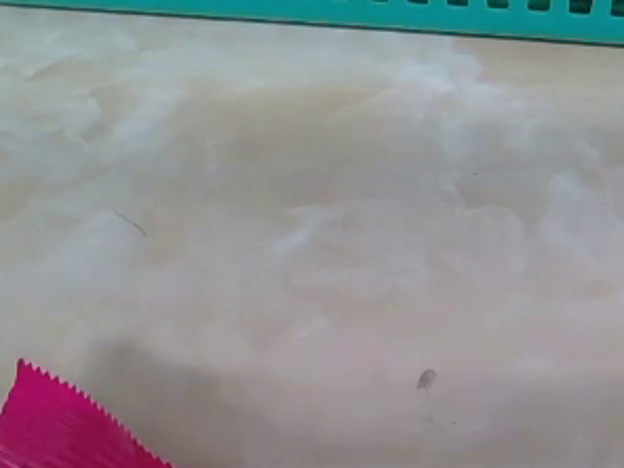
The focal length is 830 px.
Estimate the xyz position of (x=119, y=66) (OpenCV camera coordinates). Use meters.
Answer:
(-0.054, -0.048, 0.248)

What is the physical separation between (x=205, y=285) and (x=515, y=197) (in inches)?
2.97

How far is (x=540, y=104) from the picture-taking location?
21.4 centimetres

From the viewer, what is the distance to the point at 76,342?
0.19m

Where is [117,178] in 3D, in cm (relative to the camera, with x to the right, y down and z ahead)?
(-4.9, -1.4, 22.1)

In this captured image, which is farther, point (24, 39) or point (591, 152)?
point (24, 39)

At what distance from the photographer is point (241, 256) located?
0.20m

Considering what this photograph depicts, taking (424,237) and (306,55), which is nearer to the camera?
(424,237)

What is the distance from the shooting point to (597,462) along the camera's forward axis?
0.500 ft

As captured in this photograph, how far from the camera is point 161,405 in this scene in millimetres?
177

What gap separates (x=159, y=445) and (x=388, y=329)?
52 mm

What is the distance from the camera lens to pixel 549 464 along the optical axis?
154mm

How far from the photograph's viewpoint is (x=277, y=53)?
0.24m

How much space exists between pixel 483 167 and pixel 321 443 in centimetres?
8.0

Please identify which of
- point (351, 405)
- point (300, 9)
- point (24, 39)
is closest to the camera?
point (351, 405)

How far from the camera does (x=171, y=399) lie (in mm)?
177

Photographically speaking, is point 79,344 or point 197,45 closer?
point 79,344

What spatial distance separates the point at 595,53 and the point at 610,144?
0.112ft

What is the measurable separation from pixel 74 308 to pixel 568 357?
0.361ft

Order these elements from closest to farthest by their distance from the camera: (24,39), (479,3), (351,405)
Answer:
(351,405)
(479,3)
(24,39)

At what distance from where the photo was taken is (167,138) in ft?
0.74

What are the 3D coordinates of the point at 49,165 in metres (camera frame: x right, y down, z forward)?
(-0.067, -0.018, 0.227)

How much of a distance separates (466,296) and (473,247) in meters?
0.01
